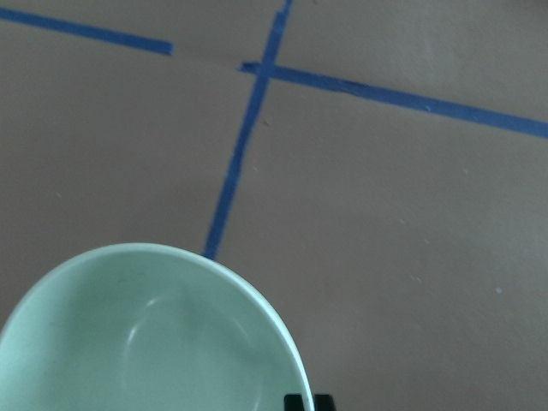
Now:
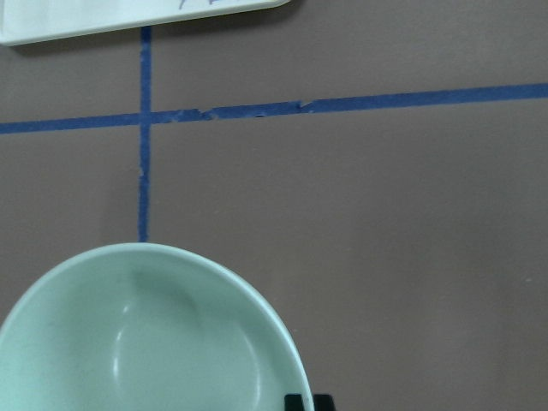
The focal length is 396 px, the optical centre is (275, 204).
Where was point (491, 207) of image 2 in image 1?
[59, 129]
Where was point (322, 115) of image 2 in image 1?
out of view
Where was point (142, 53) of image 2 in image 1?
out of view
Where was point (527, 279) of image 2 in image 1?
[60, 195]
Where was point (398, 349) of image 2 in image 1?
out of view
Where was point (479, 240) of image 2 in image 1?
[39, 154]
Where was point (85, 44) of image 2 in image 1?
out of view
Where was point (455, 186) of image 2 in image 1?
[41, 105]
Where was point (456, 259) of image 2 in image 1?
[17, 166]
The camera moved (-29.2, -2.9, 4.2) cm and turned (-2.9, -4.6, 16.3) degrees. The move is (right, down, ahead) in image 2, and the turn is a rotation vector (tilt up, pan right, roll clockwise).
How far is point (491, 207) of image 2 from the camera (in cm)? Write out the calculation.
In image 1: (59, 129)
Lens distortion: small
With the camera's turn undone = (59, 129) rotated by (2.9, 4.6, -16.3) degrees = (82, 169)
Disparity in x = 82 - 491 = -409 px
Pixels from centre = 82 - 275 = -193 px
Depth = (focal length * move right - pixels from centre * move ahead) / disparity = (396 * (-29.2) - (-193) * 4.2) / (-409) = (-11563.2 - (-810.6)) / (-409) = -10752.6 / (-409) = 26.3 cm
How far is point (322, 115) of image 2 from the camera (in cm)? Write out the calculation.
In image 1: out of view, so can't triangulate
Depth ~ 29.5 cm
